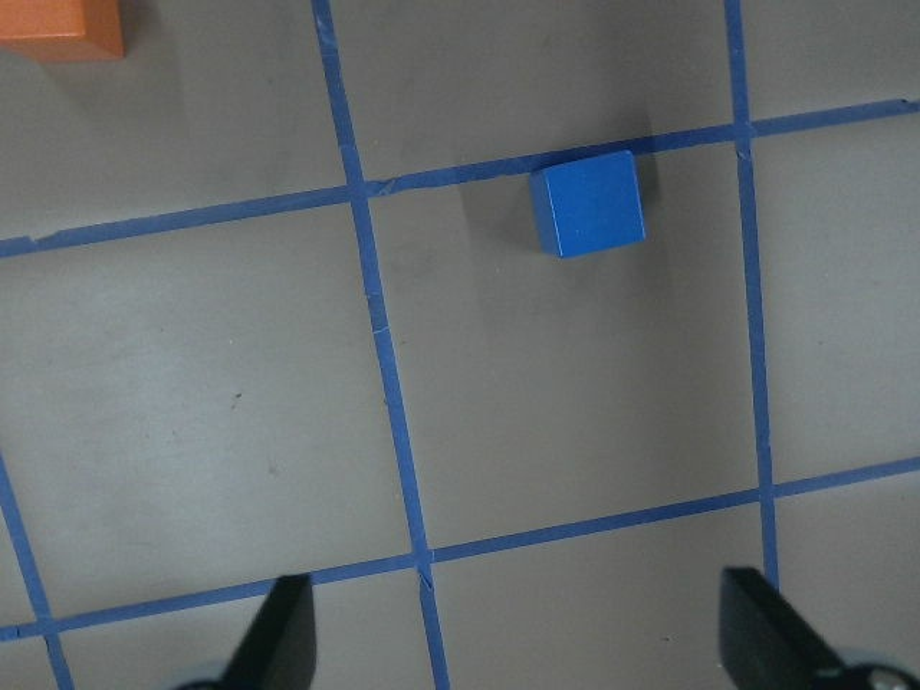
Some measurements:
**Estimate the gripper-frame move that brings the fingertips to the blue block. A rough figure will do.**
Move the gripper 54 mm right, 113 mm up and 215 mm forward.

